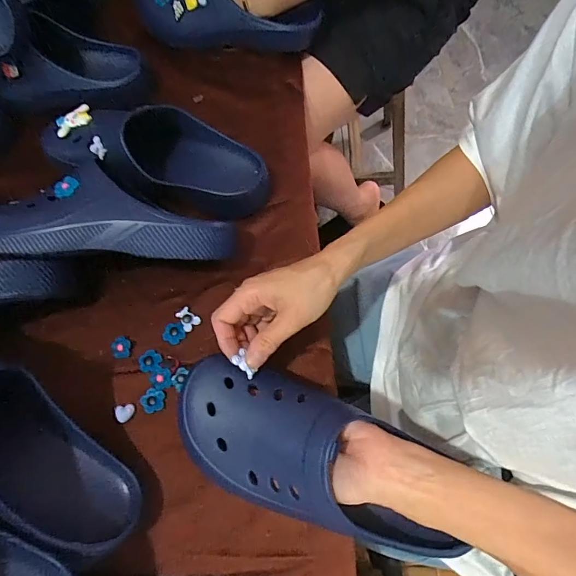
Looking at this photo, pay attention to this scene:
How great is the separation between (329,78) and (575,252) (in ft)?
1.805

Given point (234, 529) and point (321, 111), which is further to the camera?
point (321, 111)

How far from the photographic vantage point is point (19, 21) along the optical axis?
0.547 meters

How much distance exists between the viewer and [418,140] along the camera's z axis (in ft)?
4.484

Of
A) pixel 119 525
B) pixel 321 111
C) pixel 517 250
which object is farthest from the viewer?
pixel 321 111

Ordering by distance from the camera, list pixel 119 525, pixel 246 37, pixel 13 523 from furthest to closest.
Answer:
pixel 246 37
pixel 119 525
pixel 13 523

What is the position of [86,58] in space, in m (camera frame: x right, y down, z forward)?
(-0.301, -0.342, 0.603)

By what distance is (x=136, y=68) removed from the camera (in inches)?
24.64

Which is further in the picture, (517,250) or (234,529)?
(234,529)

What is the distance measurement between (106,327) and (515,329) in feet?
1.395

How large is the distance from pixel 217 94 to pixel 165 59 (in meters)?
0.111

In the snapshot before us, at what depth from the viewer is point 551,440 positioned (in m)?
0.238

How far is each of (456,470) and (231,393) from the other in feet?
0.637

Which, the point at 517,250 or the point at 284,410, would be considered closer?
the point at 517,250

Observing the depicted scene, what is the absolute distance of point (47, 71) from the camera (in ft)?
1.871

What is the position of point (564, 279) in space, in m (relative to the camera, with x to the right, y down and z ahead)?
(0.160, -0.005, 0.234)

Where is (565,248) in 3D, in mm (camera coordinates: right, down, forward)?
(154, -22, 224)

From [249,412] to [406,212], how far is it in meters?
0.233

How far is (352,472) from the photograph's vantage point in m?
0.318

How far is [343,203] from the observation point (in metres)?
0.909

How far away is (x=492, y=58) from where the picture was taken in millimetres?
1553

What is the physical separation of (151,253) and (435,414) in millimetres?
338

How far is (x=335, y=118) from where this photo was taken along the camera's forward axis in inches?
28.21
